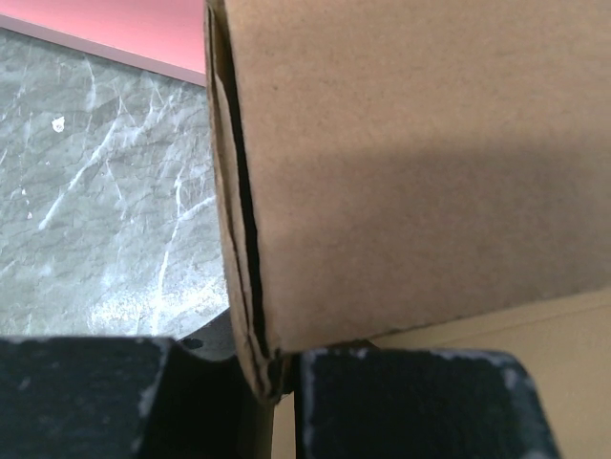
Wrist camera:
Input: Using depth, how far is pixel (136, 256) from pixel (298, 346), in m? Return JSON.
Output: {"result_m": 0.188}
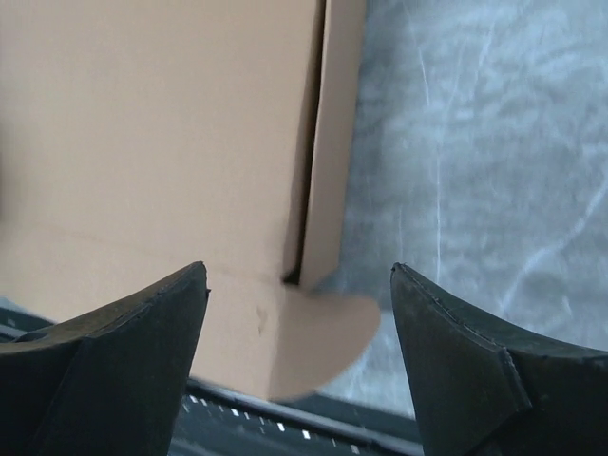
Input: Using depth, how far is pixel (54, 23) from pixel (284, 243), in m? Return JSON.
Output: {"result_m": 0.216}
